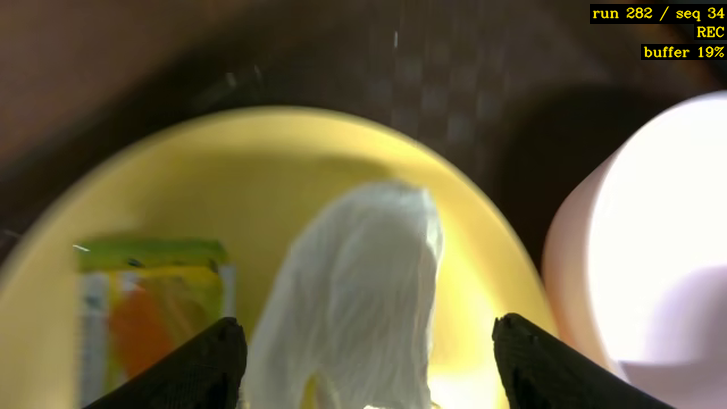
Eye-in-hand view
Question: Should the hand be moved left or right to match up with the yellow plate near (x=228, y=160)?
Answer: left

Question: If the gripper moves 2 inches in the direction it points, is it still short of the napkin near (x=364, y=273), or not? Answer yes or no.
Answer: no

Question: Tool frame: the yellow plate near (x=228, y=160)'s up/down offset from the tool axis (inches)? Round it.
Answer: up: 1

